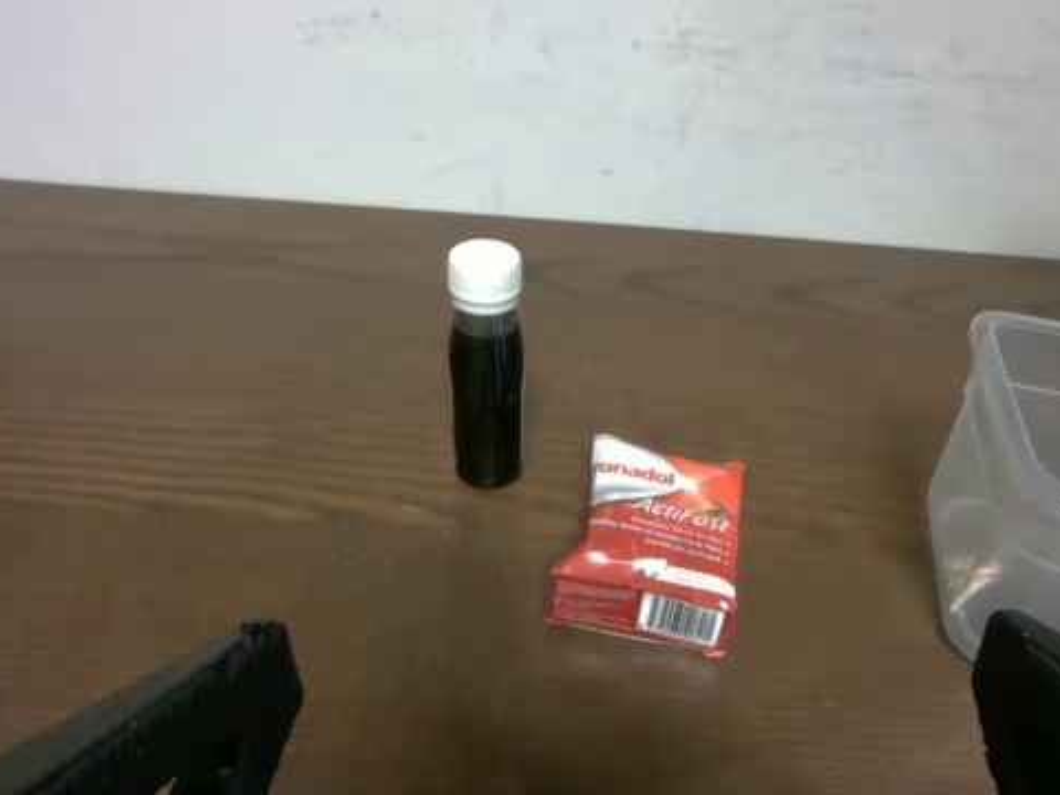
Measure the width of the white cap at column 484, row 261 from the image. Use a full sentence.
The true width of the white cap at column 484, row 261 is 1.1 inches.

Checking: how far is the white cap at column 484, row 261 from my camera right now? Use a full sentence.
The z-distance from the camera to the white cap at column 484, row 261 is 11.4 inches.

